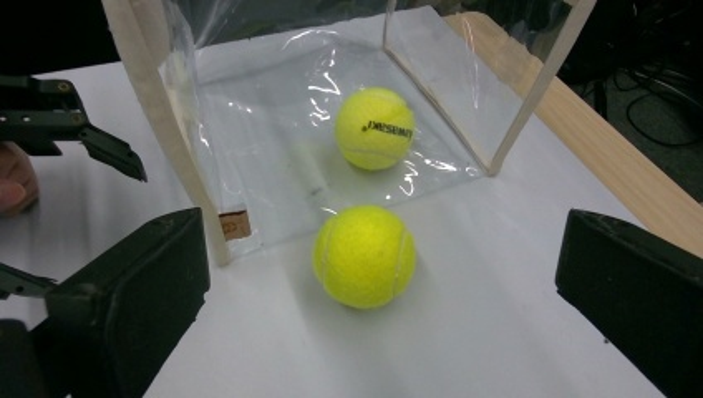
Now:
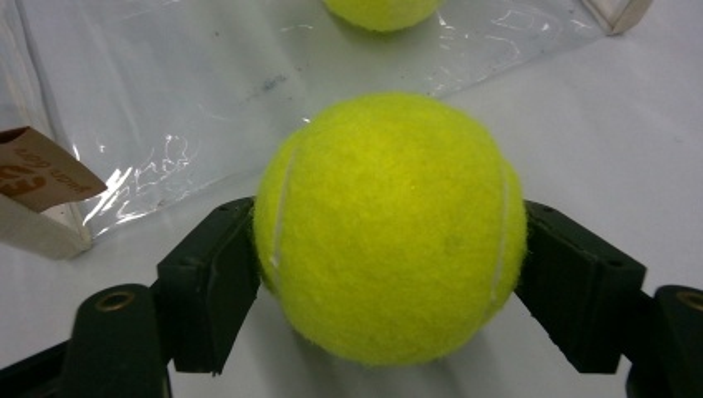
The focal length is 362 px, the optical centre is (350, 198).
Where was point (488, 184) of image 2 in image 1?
[395, 236]
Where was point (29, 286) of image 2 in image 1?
hidden
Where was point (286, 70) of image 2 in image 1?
[322, 185]
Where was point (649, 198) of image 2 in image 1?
[496, 257]
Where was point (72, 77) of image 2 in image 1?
[219, 182]
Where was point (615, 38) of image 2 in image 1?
[490, 177]
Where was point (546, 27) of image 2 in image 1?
[455, 170]
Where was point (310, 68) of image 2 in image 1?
[335, 185]
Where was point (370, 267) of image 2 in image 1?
[356, 258]
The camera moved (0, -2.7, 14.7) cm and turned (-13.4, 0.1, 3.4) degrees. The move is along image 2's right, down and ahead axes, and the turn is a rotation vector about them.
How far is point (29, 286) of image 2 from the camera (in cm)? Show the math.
Match in image 1: hidden, so can't triangulate
Depth ≈ 11.7 cm
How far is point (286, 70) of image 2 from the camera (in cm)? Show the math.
Match in image 1: (322, 185)
Lens distortion: small
Without the rotation = (322, 185) rotated by (13.4, -0.1, -3.4) degrees = (317, 100)
Disparity in x = 317 - 286 = 31 px
Pixels from centre = 317 - 350 = -33 px
Depth = (focal length * move right - pixels from centre * move ahead) / disparity = (362 * 0 - (-33) * 14.7) / 31 = (0 - (-485.1)) / 31 = 485.1 / 31 = 15.6 cm
